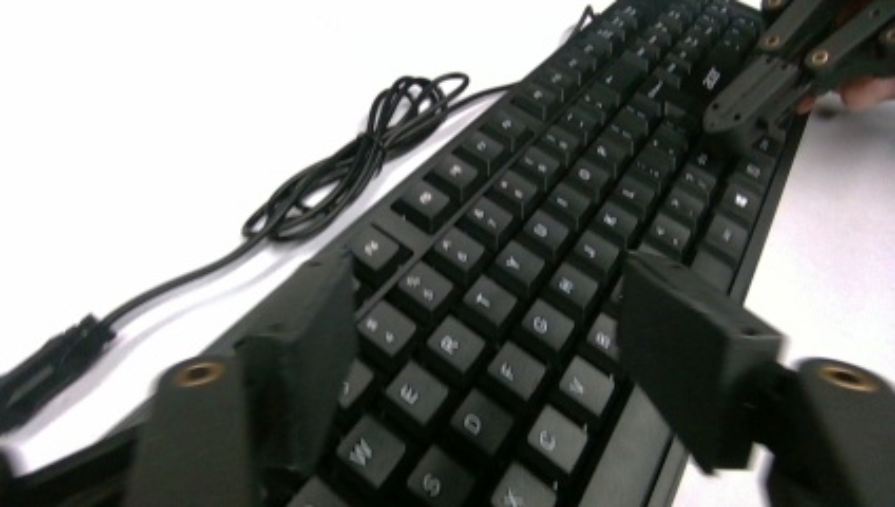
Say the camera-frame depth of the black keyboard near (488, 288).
150 mm.
